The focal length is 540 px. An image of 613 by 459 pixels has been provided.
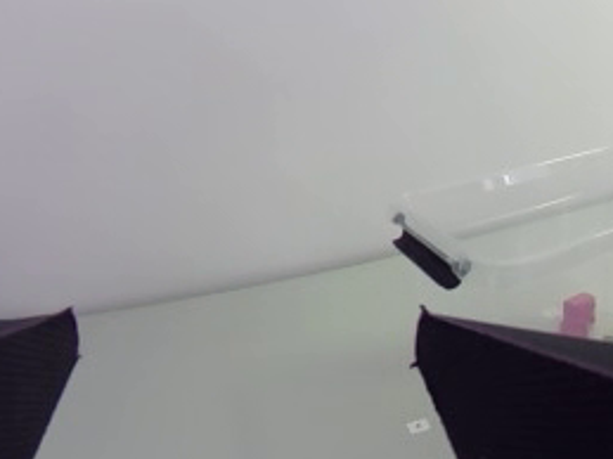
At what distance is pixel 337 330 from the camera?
62.7 cm

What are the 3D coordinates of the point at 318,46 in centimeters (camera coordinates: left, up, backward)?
(-1.9, 24.8, -69.9)

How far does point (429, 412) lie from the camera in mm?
454

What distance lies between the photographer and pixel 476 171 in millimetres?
800

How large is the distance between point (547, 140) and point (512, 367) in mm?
835

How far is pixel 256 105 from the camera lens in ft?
2.327

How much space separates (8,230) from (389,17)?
630 mm

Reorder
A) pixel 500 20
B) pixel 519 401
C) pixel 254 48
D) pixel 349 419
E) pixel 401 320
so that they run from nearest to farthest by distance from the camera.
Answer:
pixel 519 401
pixel 349 419
pixel 401 320
pixel 254 48
pixel 500 20

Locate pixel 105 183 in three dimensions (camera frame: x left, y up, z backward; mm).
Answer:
(277, 62, -704)

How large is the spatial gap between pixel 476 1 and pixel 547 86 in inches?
7.23

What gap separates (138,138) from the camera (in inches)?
27.30

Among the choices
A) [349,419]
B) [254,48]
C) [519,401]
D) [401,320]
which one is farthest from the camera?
[254,48]

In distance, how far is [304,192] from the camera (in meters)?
0.760

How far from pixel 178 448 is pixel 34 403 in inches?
16.21

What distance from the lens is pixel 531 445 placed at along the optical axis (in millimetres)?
70

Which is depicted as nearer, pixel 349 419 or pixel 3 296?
pixel 349 419

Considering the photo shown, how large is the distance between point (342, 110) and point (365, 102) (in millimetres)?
36

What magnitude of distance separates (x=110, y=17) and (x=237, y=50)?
0.179 m

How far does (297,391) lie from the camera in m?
0.519

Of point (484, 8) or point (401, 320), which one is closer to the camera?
point (401, 320)

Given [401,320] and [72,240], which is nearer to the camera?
[401,320]

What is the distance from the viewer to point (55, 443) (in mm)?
460

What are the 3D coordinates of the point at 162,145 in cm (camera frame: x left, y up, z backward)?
(19.5, 11.3, -70.2)
